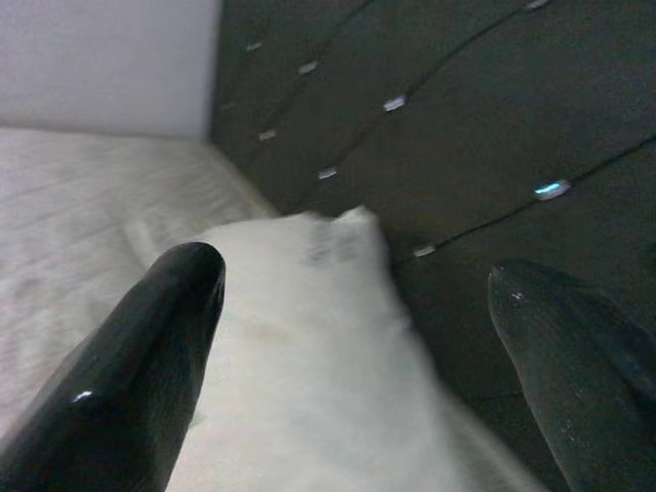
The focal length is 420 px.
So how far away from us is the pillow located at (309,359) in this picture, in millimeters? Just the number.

395

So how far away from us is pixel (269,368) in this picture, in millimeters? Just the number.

380

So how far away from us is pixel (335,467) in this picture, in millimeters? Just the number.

321

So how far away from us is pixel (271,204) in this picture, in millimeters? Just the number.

994

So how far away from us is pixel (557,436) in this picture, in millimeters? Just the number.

76

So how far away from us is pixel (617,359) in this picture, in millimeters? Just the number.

61

